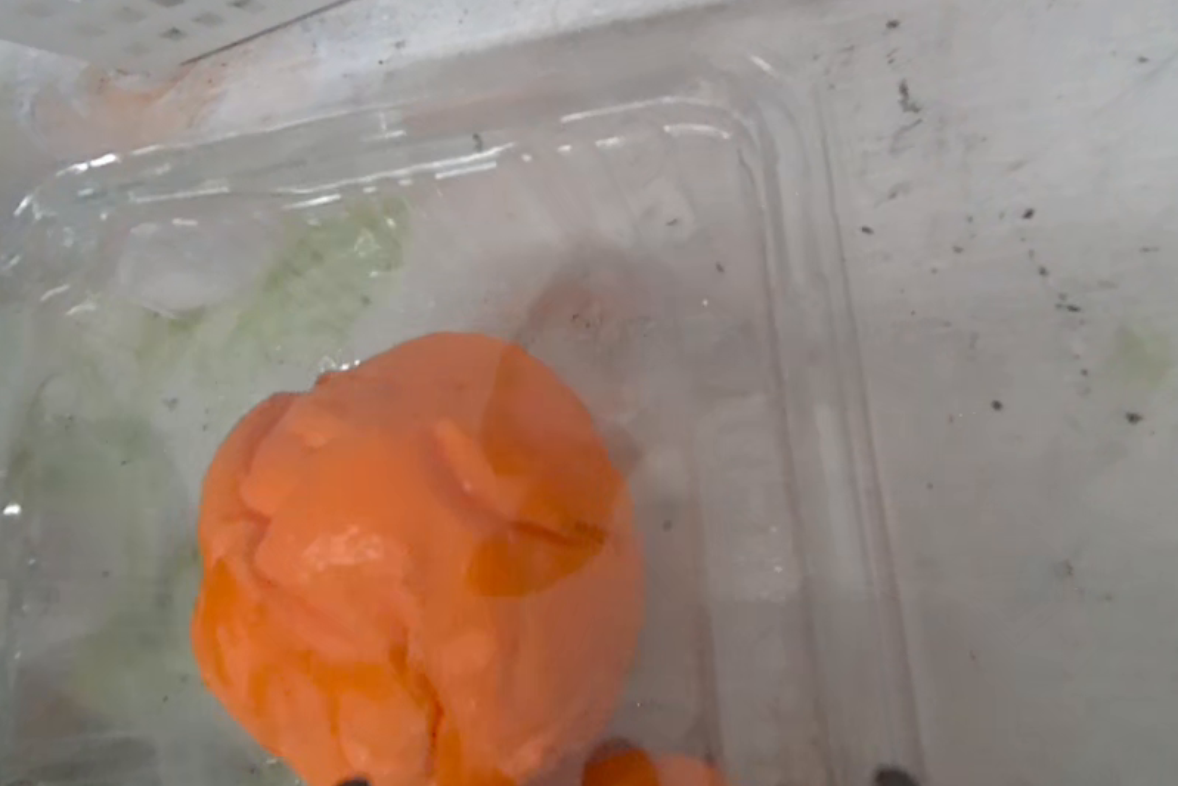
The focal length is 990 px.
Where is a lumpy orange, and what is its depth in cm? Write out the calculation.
Pixel: (417, 609)
Opposite edges: (201, 672), (628, 500)
Size in pixels = √((628 - 201)² + (672 - 500)²) = 460 px
Real size ≈ 6.7 cm
Distance = focal length · real size / size in pixels = 990 · 6.7 / 460 = 14.4 cm
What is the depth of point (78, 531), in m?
0.22
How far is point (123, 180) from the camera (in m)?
0.25
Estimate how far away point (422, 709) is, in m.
0.13
